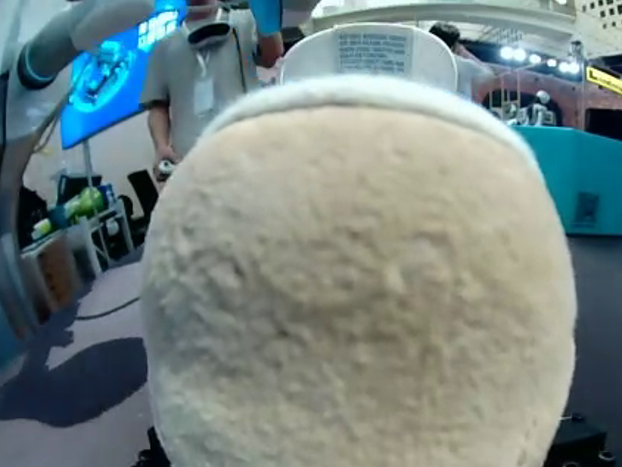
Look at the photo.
(1) What's the camera depth reading for point (258, 442)? Use cm. Just the number.
Solution: 3.8
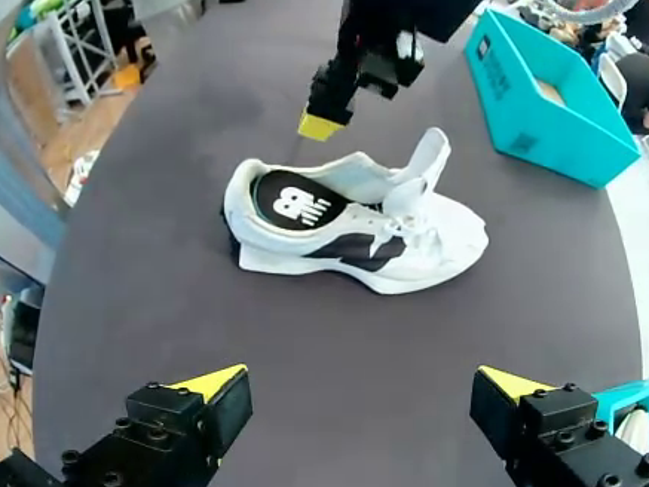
(2) What's the camera depth reading for point (256, 260)? Use cm. Just the number.
Solution: 32.8
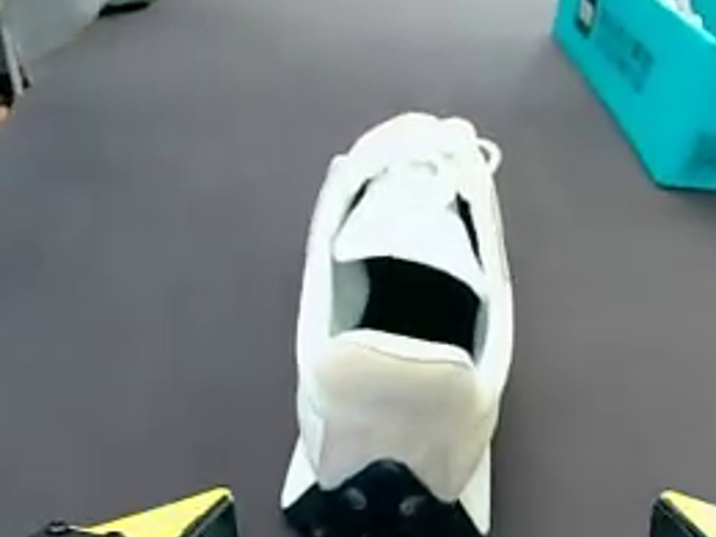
(3) What's the camera depth reading for point (386, 450)? Use cm. Just the number.
Solution: 18.0
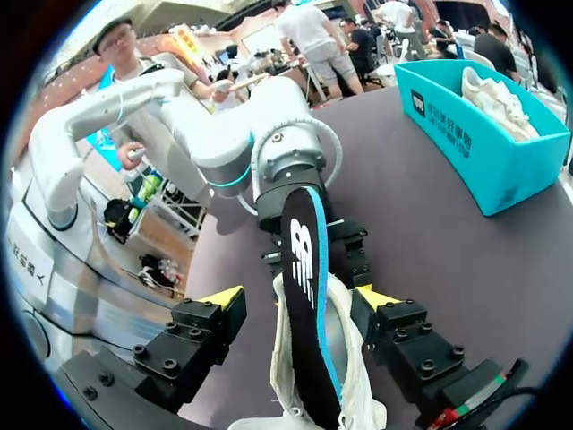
(4) What's the camera depth reading for point (243, 176)? Use cm. Just the number.
Solution: 32.1
